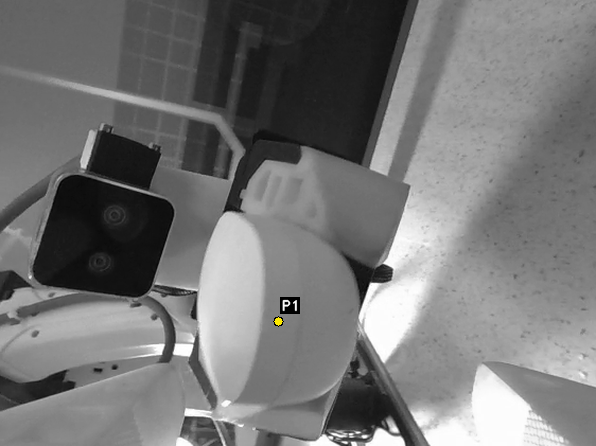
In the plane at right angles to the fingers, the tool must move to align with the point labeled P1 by 10 mm to the left and 21 mm up.
